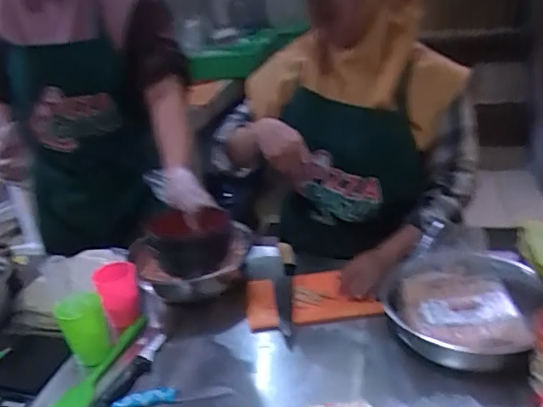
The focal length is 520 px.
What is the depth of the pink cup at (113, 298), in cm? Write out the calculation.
Edges: (108, 263), (133, 323)
Real span: about 12.2 cm
Span in the image = sqrt((133 - 108)^2 + (323 - 263)^2) = 65 px
Distance = focal length * real span / span in the image = 520 * 12.2 / 65 = 97.6 cm
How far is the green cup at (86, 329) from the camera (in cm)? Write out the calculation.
Edges: (70, 294), (100, 363)
Real span: about 12.8 cm
Span in the image = sqrt((100 - 70)^2 + (363 - 294)^2) = 75 px
Distance = focal length * real span / span in the image = 520 * 12.8 / 75 = 88.7 cm
